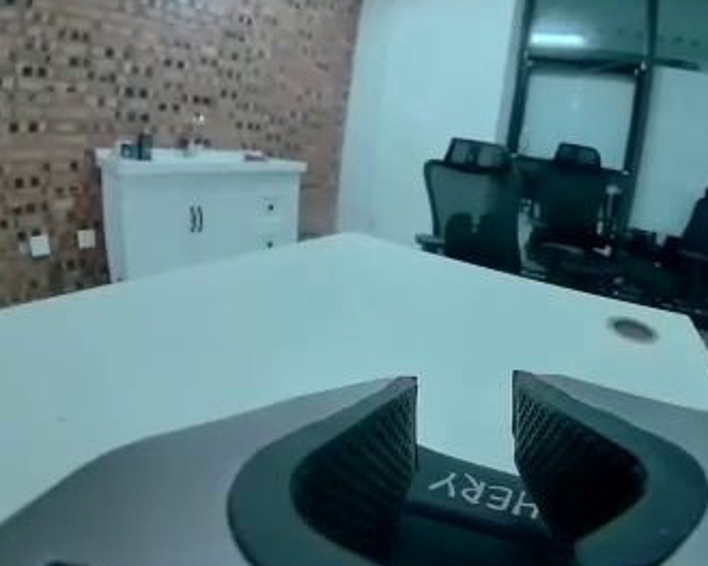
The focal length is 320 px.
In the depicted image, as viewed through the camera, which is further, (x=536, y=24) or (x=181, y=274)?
(x=536, y=24)

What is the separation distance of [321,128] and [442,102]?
99.0 centimetres

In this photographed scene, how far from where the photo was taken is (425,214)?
7.804 ft

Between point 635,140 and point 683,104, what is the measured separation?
456 millimetres

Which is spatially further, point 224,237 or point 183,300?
point 224,237

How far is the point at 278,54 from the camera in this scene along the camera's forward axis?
1.96m

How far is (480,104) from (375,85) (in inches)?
36.79

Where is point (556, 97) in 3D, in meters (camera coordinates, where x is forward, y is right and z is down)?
(1.770, 1.395, -1.317)

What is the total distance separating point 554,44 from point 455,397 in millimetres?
2617

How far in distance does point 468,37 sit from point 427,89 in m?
0.48

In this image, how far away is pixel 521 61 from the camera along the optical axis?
179.7 centimetres

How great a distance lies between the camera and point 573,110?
67.82 inches

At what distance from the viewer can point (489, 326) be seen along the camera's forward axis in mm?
338

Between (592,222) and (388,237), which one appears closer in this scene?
(592,222)

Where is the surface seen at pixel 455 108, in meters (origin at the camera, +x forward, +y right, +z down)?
(1.982, 0.657, -1.213)

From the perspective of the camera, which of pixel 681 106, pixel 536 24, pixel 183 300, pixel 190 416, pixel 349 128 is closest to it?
pixel 190 416

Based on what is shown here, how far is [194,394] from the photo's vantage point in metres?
0.24

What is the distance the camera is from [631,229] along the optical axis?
5.561 ft

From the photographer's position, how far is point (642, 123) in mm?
1405

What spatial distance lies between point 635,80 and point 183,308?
2628 millimetres

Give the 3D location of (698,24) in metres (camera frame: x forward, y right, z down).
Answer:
(0.918, 2.201, -1.690)

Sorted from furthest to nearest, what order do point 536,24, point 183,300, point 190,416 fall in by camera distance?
point 536,24 → point 183,300 → point 190,416

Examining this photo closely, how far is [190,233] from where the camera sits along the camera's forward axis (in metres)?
1.55
